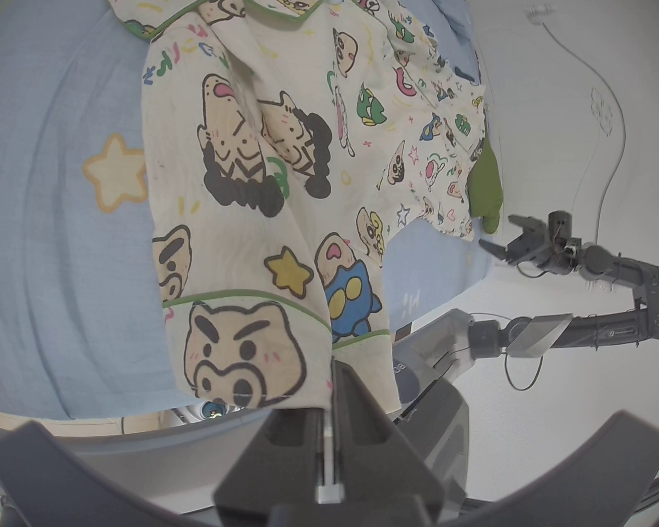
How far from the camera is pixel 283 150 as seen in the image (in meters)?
0.094

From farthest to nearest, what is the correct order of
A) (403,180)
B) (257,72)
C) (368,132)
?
(403,180) > (368,132) > (257,72)

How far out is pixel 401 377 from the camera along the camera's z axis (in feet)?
0.717

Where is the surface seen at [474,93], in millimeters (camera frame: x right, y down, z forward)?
(330, -378, 338)

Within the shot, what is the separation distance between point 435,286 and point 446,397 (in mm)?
186

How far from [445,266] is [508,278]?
63.4cm

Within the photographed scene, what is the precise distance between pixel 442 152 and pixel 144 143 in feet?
1.103

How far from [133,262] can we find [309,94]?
0.414ft

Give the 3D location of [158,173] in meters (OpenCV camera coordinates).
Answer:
(-0.081, -0.042, 0.079)

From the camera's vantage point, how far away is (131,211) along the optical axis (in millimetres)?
79

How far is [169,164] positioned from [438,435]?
282 mm

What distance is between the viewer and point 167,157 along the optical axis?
80 millimetres

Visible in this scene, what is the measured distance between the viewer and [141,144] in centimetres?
7.5

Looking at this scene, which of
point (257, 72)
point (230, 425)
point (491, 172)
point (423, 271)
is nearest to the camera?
point (257, 72)

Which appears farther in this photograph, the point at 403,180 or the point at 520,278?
the point at 520,278

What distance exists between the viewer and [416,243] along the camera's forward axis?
269 millimetres

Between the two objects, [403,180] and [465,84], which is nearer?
[403,180]

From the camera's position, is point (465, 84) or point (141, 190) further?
point (465, 84)

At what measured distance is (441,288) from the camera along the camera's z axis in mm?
362

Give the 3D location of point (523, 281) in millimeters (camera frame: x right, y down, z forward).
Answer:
(770, 82, 668)

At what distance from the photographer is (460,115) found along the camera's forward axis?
0.334 meters

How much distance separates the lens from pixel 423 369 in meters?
0.237

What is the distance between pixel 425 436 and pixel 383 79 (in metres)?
0.351
